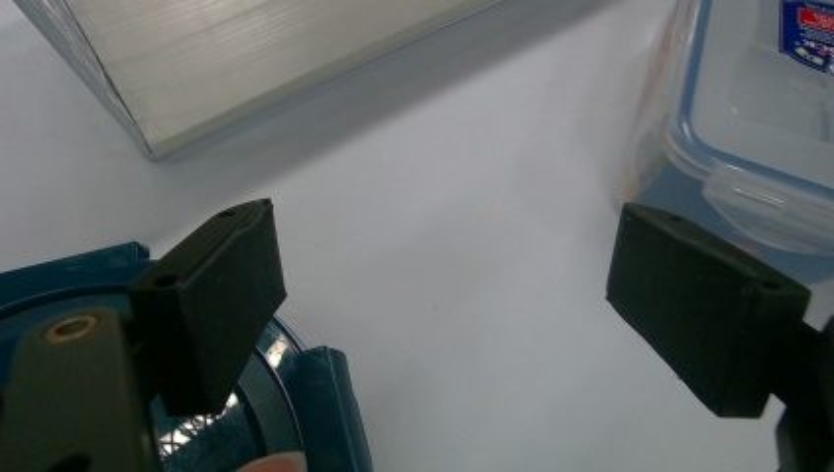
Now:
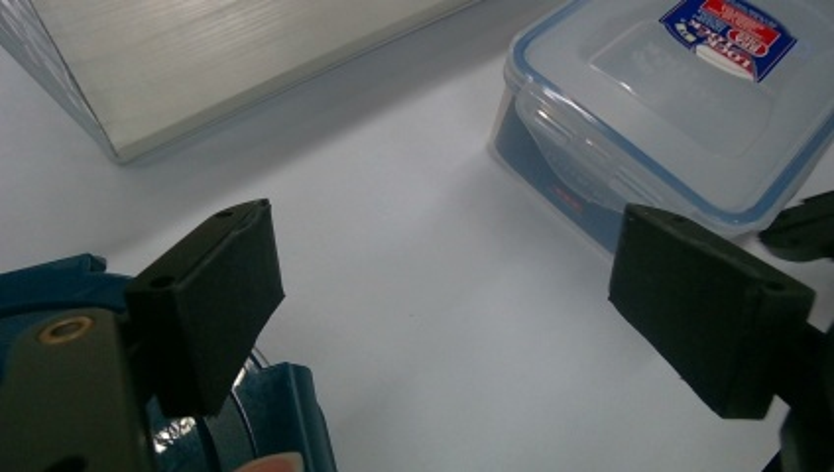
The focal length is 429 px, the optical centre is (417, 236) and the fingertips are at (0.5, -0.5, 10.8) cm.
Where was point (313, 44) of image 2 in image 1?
[338, 44]
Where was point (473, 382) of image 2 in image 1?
[492, 373]
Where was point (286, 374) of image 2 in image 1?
[324, 358]
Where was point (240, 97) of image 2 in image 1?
[268, 95]
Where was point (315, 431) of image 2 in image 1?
[351, 414]
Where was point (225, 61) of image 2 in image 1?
[252, 61]
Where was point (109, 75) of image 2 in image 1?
[142, 75]
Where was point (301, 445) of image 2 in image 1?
[340, 426]
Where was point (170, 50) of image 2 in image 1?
[199, 50]
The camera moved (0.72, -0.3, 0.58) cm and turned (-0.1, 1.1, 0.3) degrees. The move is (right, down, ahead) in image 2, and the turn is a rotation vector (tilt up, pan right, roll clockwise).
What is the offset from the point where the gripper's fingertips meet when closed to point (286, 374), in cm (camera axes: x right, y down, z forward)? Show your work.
In image 1: (324, 358)
Lens distortion: small
Without the rotation = (324, 358) rotated by (0.1, -1.1, -0.3) degrees = (316, 358)
Shift in x = 316 - 286 = 30 px
Pixels from centre = 316 - 417 = -101 px
Depth = (focal length × move right - pixels from centre × move ahead) / shift = (429 × 0.72 - (-101) × 0.58) / 30 = (308.88 - (-58.58)) / 30 = 367.46 / 30 = 12.2 cm
Right of the camera = (x - centre x) × depth / focal length = (286 - 417) × 12.2 / 429 = -3.7 cm
Down from the camera = (y - centre y) × depth / focal length = (374 - 236) × 12.2 / 429 = 3.9 cm
Offset = (right, down, depth) - fingertips = (-3.7, 3.9, 12.2) - (0.5, -0.5, 10.8) = (-4.2, 4.4, 1.4) cm
Between the fingers? no
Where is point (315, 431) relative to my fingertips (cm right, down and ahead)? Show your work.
In image 1: (351, 414)
Lens distortion: small
Without the rotation = (351, 414) rotated by (0.1, -1.1, -0.3) degrees = (344, 414)
Shift in x = 344 - 315 = 29 px
Pixels from centre = 344 - 417 = -73 px
Depth = (focal length × move right - pixels from centre × move ahead) / shift = (429 × 0.72 - (-73) × 0.58) / 29 = (308.88 - (-42.34)) / 29 = 351.22 / 29 = 12.1 cm
Right of the camera = (x - centre x) × depth / focal length = (315 - 417) × 12.1 / 429 = -2.9 cm
Down from the camera = (y - centre y) × depth / focal length = (431 - 236) × 12.1 / 429 = 5.5 cm
Offset = (right, down, depth) - fingertips = (-2.9, 5.5, 12.1) - (0.5, -0.5, 10.8) = (-3.4, 6.0, 1.3) cm
Between the fingers? no
